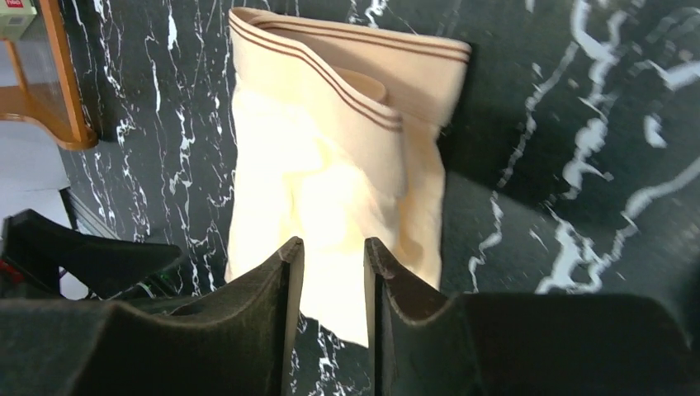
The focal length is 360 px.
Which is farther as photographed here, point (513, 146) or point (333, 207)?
point (333, 207)

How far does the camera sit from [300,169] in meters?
0.221

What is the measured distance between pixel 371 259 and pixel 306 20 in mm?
145

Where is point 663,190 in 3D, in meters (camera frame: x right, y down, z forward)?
(0.120, -0.004, 0.136)

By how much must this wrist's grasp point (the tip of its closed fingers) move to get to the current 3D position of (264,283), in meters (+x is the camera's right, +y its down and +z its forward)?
(-0.015, 0.004, -0.056)

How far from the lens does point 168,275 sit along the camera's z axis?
0.494m

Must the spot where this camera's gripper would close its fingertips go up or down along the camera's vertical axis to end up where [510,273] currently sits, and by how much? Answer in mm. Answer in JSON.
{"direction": "down", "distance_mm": 20}

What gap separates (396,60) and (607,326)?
16.4 cm

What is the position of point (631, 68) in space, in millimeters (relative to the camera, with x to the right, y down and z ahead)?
(102, -49, 129)

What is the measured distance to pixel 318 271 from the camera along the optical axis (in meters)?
0.263

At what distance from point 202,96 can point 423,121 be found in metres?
0.198

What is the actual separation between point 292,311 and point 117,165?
1.434 ft

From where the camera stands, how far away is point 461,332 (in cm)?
4.1

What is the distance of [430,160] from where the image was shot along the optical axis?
186 mm

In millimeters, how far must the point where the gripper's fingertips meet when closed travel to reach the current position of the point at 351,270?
100

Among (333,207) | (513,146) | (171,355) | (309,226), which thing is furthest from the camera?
(309,226)

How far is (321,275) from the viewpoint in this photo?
0.263 m

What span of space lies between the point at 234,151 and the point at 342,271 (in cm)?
13.4

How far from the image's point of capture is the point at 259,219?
268 millimetres

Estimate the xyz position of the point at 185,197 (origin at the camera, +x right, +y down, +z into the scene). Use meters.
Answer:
(-0.174, -0.004, 0.376)

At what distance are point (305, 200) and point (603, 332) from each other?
209 millimetres

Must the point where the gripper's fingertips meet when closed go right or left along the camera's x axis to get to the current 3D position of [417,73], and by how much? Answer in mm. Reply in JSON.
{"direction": "right", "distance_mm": 40}

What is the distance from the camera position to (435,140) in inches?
7.22

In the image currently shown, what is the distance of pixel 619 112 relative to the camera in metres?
0.135

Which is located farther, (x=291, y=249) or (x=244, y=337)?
(x=291, y=249)

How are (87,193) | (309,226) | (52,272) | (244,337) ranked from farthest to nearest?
(87,193), (52,272), (309,226), (244,337)
